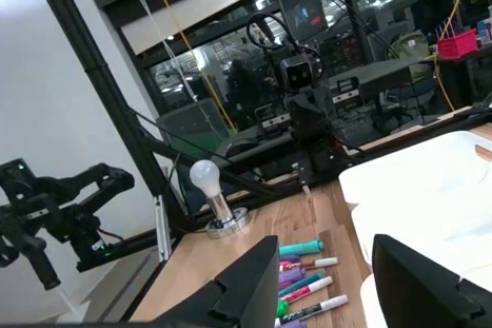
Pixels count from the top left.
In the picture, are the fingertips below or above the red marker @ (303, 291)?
In the picture, the fingertips are above the red marker @ (303, 291).
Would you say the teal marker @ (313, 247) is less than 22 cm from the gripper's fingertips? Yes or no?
No.
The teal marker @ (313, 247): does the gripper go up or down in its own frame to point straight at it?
Shift down.
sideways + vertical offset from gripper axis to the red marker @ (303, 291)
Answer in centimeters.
Move 0.4 cm left and 20.5 cm down.
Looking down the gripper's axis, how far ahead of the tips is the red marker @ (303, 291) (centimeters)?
Around 24.9 cm to go.
